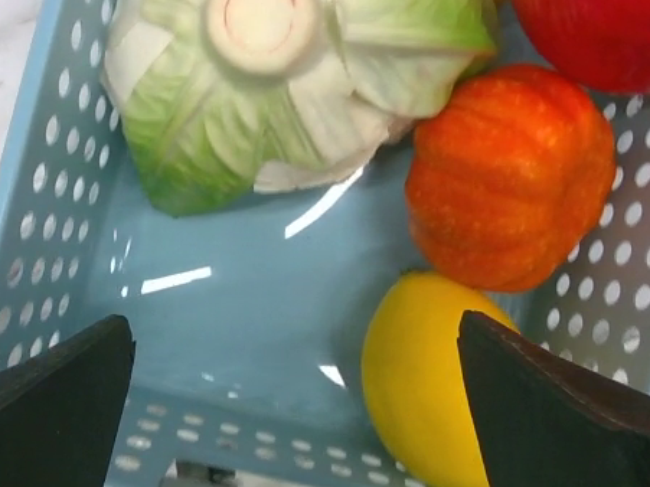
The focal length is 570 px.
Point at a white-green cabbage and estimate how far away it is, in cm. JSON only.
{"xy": [286, 35], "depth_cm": 15.9}
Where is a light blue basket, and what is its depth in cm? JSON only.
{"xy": [250, 301], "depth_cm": 24.4}
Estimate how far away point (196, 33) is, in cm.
17.1
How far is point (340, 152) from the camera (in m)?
0.18
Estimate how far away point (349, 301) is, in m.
0.25
